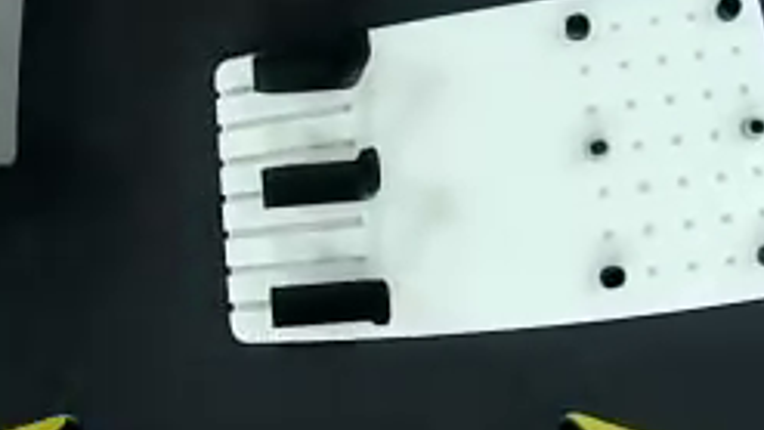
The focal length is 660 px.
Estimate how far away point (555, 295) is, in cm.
29.5
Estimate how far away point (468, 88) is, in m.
0.316
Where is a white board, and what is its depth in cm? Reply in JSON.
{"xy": [499, 221], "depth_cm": 30.7}
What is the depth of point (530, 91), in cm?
30.5
